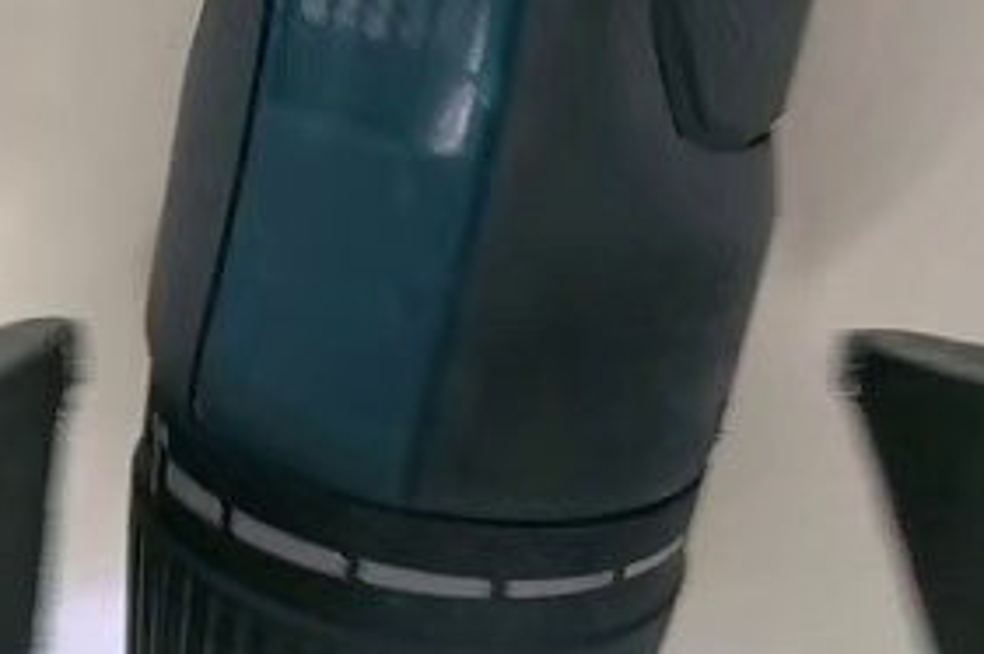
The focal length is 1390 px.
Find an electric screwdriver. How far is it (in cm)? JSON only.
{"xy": [495, 110], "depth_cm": 7.5}
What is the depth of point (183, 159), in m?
0.09
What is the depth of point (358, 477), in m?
0.08
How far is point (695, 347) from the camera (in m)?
0.08
